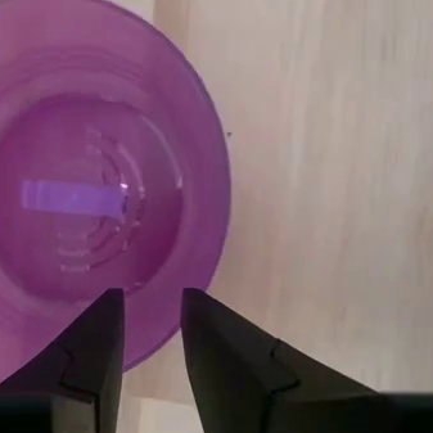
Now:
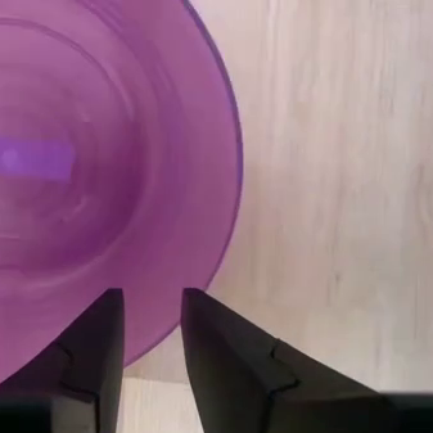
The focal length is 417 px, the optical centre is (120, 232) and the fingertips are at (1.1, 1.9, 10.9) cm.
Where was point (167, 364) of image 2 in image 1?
[182, 386]
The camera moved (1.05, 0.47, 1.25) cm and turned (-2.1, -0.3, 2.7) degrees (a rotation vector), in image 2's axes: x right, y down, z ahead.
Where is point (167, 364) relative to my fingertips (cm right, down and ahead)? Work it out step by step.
Same point in image 1: (182, 386)
Lens distortion: small
Corrected for the turn = (182, 386) rotated by (2.1, 0.3, -2.7) degrees = (190, 366)
Shift in x = 190 - 167 = 23 px
Pixels from centre = 190 - 120 = 70 px
Depth = (focal length * move right - pixels from centre * move ahead) / shift = (417 * 1.05 - 70 * 1.25) / 23 = (437.85 - 87.5) / 23 = 350.35 / 23 = 15.2 cm
Right of the camera = (x - centre x) * depth / focal length = (167 - 120) * 15.2 / 417 = 1.7 cm
Down from the camera = (y - centre y) * depth / focal length = (364 - 232) * 15.2 / 417 = 4.8 cm
Offset = (right, down, depth) - fingertips = (1.7, 4.8, 15.2) - (1.1, 1.9, 10.9) = (0.6, 2.9, 4.3) cm
Between the fingers? no
